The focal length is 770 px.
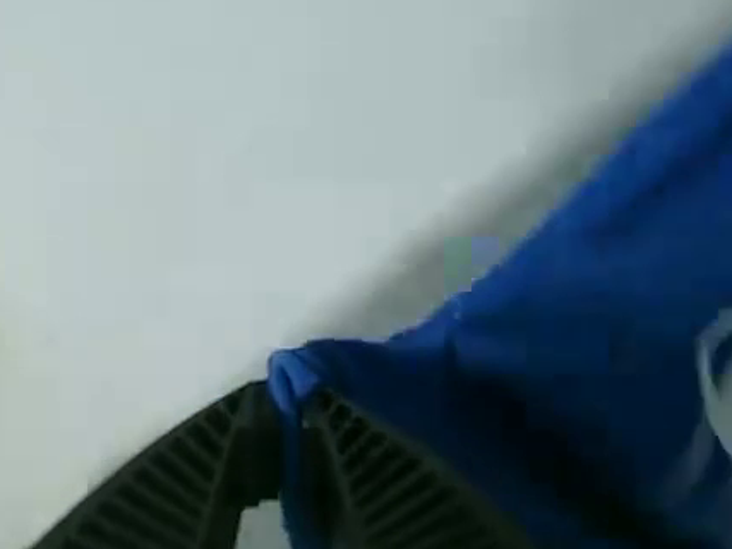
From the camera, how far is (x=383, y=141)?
19.75 inches

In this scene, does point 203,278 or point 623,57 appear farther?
point 203,278

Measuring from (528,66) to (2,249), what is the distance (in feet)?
1.162

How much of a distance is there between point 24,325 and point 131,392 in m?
0.096

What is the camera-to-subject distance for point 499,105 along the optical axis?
50.0 centimetres

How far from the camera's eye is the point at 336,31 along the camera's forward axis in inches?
17.53

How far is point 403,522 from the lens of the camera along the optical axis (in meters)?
0.099

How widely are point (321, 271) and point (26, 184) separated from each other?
0.206m

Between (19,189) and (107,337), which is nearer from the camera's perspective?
(19,189)

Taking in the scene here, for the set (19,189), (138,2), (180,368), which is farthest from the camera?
(180,368)

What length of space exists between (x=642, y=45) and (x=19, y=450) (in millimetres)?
523

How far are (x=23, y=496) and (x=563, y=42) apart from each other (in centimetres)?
51.2

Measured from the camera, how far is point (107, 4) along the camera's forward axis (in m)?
0.408

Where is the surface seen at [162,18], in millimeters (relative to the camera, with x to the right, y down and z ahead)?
(-112, -141, 420)

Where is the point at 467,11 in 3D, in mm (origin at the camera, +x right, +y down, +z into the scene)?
(58, -152, 451)

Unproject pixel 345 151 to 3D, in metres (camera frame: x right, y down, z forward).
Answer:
(-0.013, -0.080, 0.501)

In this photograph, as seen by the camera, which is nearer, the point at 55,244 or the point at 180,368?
the point at 55,244

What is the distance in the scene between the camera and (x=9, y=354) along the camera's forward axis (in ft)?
1.757

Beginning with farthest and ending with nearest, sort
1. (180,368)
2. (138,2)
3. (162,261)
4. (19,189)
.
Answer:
(180,368)
(162,261)
(19,189)
(138,2)

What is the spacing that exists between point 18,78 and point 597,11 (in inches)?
13.26

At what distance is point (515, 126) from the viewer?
51.0 cm

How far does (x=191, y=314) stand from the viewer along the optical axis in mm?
552

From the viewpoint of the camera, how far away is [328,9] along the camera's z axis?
435 millimetres
